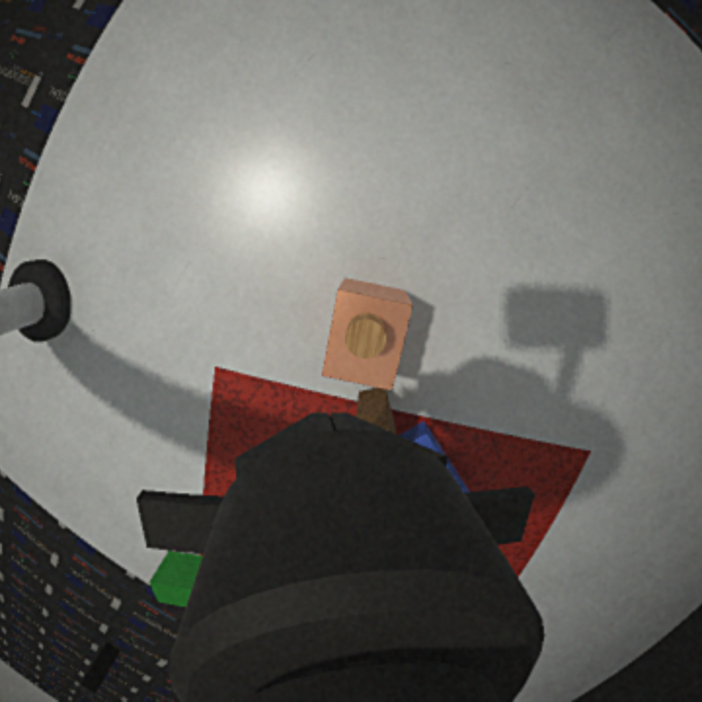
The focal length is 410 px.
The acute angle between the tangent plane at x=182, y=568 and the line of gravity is 0°.
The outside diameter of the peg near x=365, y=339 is 2.5 centimetres.
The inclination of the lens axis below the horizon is 73°.
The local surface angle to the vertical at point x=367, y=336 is 90°.
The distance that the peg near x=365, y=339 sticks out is 2.1 centimetres.
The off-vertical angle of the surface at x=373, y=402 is 0°.
